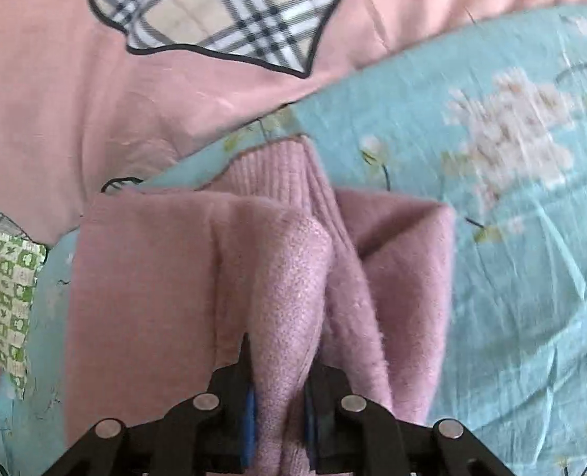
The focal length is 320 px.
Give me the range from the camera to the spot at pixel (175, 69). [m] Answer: The spot at pixel (175, 69) sits about 0.209 metres away.
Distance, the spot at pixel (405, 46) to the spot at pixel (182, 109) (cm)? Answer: I'd say 17.9 centimetres.
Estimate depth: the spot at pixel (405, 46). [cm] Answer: Looks like 17.9 centimetres.
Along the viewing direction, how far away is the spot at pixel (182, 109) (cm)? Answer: 24.1 centimetres.
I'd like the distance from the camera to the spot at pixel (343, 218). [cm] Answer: It's roughly 14.2 centimetres from the lens.
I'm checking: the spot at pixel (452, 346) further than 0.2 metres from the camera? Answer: no
